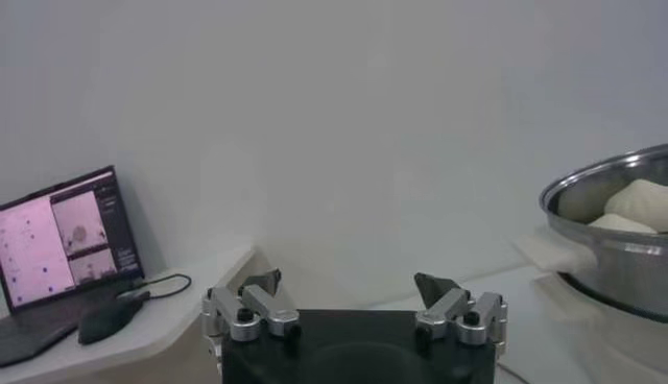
The distance from the surface at 191,231 to the surface at 609,241 is 72cm.
The surface at 580,248 lies at a distance from the surface at 171,145 of about 72cm.
Of the two, the surface at 324,157 and the surface at 580,248, the one nearest the camera is the surface at 580,248.
In this image, the depth of the surface at 420,214 is roughly 69cm.
The surface at 171,145 appears at a camera distance of 73cm.
The estimated depth of the surface at 191,231 from the camera is 76cm.
For the surface at 251,52 versus the surface at 609,241, the deeper object is the surface at 251,52.
